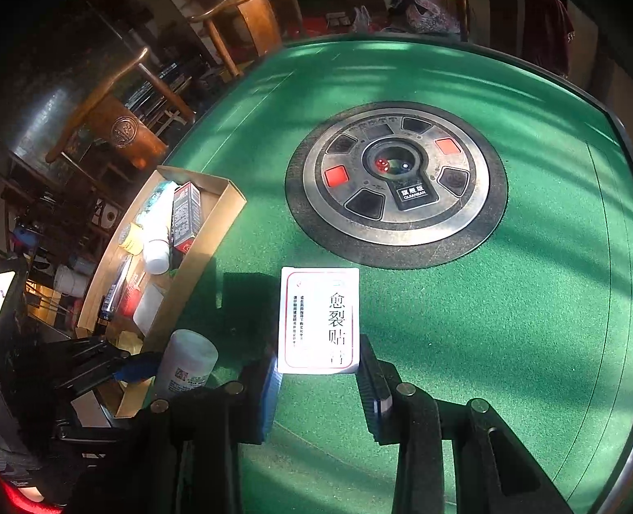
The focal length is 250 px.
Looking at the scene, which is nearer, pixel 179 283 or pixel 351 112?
pixel 179 283

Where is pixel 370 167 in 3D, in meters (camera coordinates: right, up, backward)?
(0.053, 0.090, -0.236)

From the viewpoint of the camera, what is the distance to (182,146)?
404mm

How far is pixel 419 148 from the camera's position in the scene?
0.746ft

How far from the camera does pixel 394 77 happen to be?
0.301 m

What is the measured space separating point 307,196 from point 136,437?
23.3cm

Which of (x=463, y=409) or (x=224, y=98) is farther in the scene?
(x=224, y=98)

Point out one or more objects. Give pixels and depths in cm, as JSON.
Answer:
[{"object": "cardboard tray", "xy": [229, 215], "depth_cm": 25.1}]

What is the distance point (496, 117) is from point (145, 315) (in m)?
0.476

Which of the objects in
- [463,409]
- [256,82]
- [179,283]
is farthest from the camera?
[256,82]

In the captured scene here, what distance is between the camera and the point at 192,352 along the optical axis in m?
0.134

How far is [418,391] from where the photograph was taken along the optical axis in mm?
72

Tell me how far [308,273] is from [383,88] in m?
0.330

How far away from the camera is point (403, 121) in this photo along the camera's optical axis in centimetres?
25.0

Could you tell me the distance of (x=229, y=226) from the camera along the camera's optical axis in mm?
259

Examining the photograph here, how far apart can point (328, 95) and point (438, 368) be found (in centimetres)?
36.9

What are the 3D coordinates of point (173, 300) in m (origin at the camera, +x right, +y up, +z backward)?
(-0.142, -0.041, -0.217)

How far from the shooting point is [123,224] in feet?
1.007
